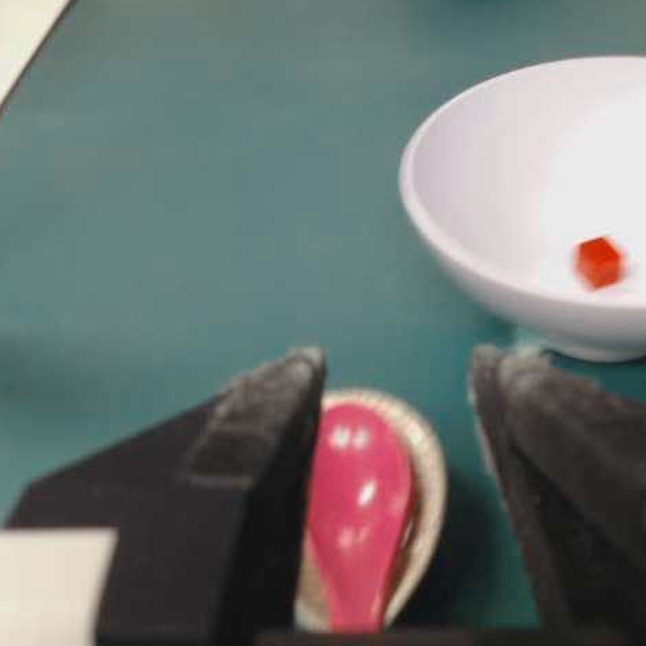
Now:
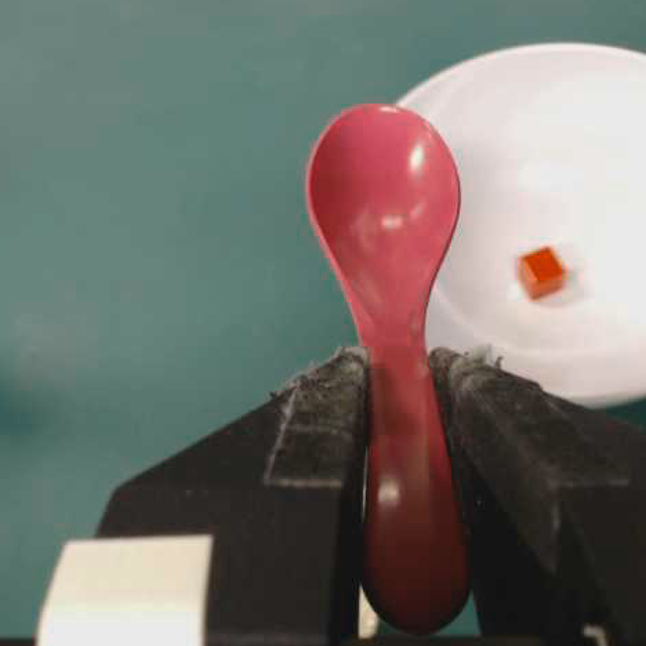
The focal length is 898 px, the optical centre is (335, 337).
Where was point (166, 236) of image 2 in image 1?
[224, 254]
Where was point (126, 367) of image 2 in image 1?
[173, 357]
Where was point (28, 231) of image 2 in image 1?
[88, 249]
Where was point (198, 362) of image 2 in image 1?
[247, 353]
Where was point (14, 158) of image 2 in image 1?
[83, 195]
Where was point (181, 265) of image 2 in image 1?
[237, 276]
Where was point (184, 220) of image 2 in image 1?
[243, 242]
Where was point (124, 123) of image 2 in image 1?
[192, 171]
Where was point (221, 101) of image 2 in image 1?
[286, 157]
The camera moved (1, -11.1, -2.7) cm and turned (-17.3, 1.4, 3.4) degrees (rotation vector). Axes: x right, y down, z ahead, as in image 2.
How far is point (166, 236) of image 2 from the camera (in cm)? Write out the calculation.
In image 1: (224, 254)
Lens distortion: small
Corrected for the turn = (224, 254) rotated by (17.3, -1.4, -3.4) degrees = (178, -29)
Parallax in y = -29 - 236 = -265 px
Pixels from centre = -29 - 337 = -366 px
Depth = (focal length * move down - pixels from centre * move ahead) / parallax = (898 * (-11.1) - (-366) * (-2.7)) / (-265) = (-9967.8 - 988.2) / (-265) = -10956 / (-265) = 41.3 cm
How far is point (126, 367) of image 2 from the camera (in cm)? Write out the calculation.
In image 1: (173, 357)
Lens distortion: small
Corrected for the turn = (173, 357) rotated by (17.3, -1.4, -3.4) degrees = (137, 90)
Parallax in y = 90 - 367 = -277 px
Pixels from centre = 90 - 337 = -247 px
Depth = (focal length * move down - pixels from centre * move ahead) / parallax = (898 * (-11.1) - (-247) * (-2.7)) / (-277) = (-9967.8 - 666.9) / (-277) = -10634.7 / (-277) = 38.4 cm
